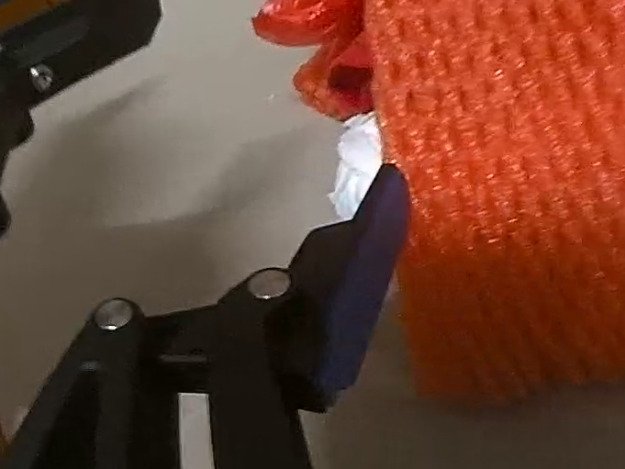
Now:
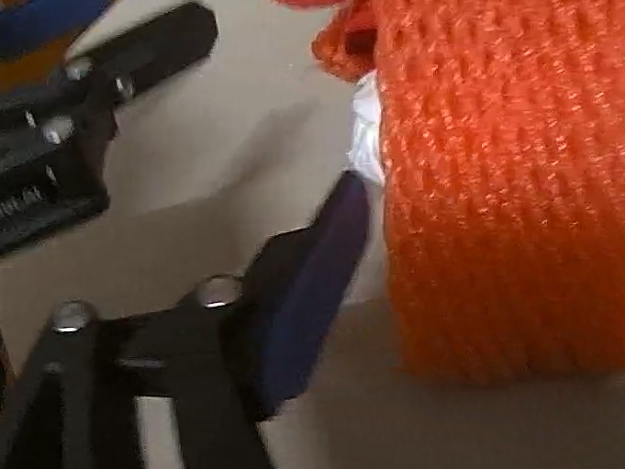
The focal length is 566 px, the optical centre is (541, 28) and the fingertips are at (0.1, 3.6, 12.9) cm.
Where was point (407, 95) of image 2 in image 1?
[408, 131]
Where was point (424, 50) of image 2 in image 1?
[422, 83]
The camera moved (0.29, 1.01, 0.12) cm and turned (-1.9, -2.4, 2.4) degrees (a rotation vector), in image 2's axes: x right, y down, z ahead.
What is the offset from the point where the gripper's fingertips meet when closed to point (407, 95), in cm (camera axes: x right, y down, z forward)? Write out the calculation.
Same point in image 1: (408, 131)
Lens distortion: too large to triangulate
Depth ≈ 12.9 cm
Right of the camera = (x - centre x) · depth / focal length = (407 - 541) · 12.9 / 566 = -3.1 cm
Down from the camera = (y - centre y) · depth / focal length = (95 - 28) · 12.9 / 566 = 1.5 cm
From the fingertips = (right, down, depth) - fingertips = (-3.1, 1.5, 12.9) - (0.1, 3.6, 12.9) = (-3.2, -2.1, 0.0) cm
Between the fingers? no
